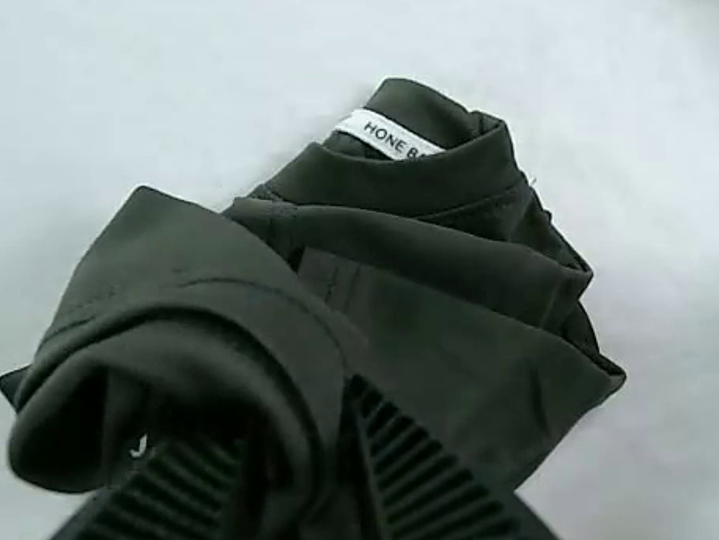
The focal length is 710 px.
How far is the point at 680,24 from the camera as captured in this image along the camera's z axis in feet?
0.756

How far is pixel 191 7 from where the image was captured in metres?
0.238

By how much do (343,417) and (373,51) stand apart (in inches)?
6.00

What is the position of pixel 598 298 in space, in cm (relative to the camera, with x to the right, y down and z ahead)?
(7.7, 0.9, 23.0)

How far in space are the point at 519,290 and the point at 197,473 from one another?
0.129 metres

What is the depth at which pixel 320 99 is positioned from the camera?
235mm

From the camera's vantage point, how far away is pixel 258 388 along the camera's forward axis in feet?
0.365

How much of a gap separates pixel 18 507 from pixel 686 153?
24.9cm

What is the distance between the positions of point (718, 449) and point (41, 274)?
228 mm

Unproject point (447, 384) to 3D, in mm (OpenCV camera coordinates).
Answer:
(25, 33, 204)

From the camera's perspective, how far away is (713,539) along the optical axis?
0.228m

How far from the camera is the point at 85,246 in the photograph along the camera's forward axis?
23.8cm

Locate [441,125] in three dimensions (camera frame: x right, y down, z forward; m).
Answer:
(0.025, -0.044, 0.218)

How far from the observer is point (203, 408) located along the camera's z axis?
11.1 centimetres

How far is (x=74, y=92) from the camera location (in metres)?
0.239

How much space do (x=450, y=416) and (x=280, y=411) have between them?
0.336 feet

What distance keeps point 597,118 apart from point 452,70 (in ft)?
0.160

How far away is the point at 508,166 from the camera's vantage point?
21.6 centimetres
